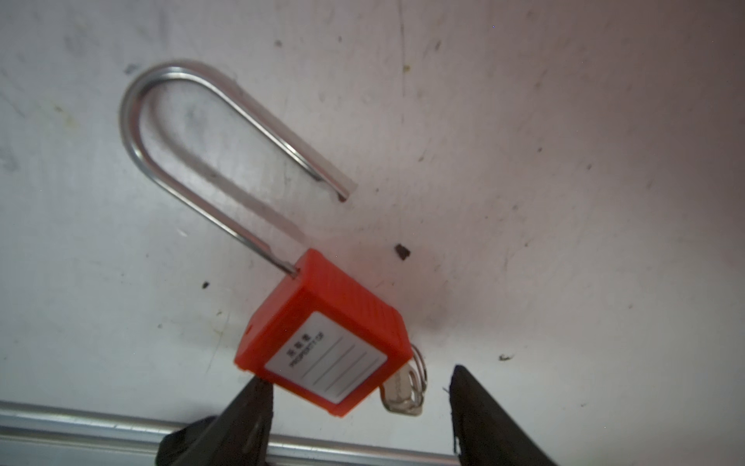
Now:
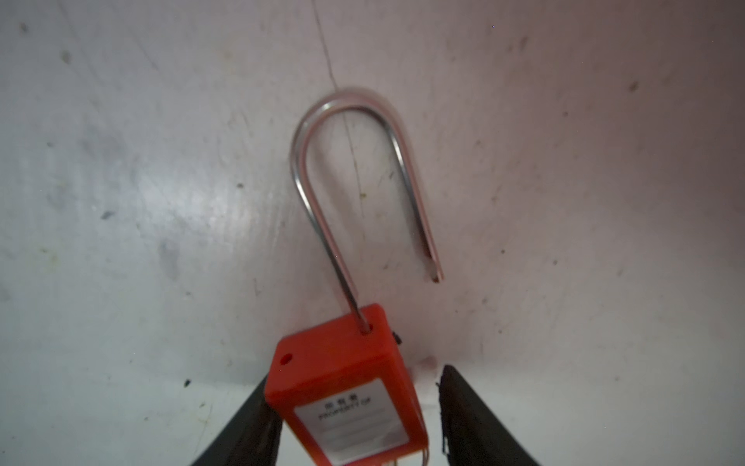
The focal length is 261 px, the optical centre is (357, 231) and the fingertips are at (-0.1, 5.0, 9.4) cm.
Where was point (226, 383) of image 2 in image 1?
[246, 288]
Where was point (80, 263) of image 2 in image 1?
[98, 128]
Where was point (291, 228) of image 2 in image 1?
[329, 103]
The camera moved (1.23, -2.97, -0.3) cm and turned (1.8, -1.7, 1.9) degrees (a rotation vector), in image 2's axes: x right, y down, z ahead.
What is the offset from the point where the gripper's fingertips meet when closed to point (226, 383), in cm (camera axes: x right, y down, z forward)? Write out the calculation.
In image 1: (246, 288)
Lens distortion: small
With the camera's turn undone = (246, 288) rotated by (-1.8, 1.7, -1.9) degrees = (256, 299)
Shift in y = 299 - 383 = -84 px
Pixels from centre = 299 - 231 = 68 px
Depth = (focal length × move down - pixels from centre × move ahead) / shift = (261 × (-2.97) - 68 × (-0.3)) / (-84) = (-775.17 - (-20.4)) / (-84) = -754.77 / (-84) = 9.0 cm
Right of the camera ≈ -4.5 cm
Down from the camera ≈ 4.9 cm
Offset = (right, down, depth) - fingertips = (-4.5, 4.9, 9.0) - (-0.1, 5.0, 9.4) = (-4.4, -0.1, -0.4) cm
If I closed now, would that point be between the fingertips? maybe
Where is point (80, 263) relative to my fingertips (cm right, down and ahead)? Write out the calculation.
In image 1: (98, 128)
Lens distortion: small
With the camera's turn undone = (98, 128) rotated by (-1.8, 1.7, -1.9) degrees = (113, 148)
Shift in y = 148 - 263 = -115 px
Pixels from centre = 148 - 231 = -83 px
Depth = (focal length × move down - pixels from centre × move ahead) / shift = (261 × (-2.97) - (-83) × (-0.3)) / (-115) = (-775.17 - 24.9) / (-115) = -800.07 / (-115) = 7.0 cm
Right of the camera = (x - centre x) × depth / focal length = (80 - 357) × 7.0 / 261 = -7.4 cm
Down from the camera = (y - centre y) × depth / focal length = (263 - 231) × 7.0 / 261 = 0.9 cm
Offset = (right, down, depth) - fingertips = (-7.4, 0.9, 7.0) - (-0.1, 5.0, 9.4) = (-7.3, -4.1, -2.4) cm
If I closed now, would that point be between the fingertips? no
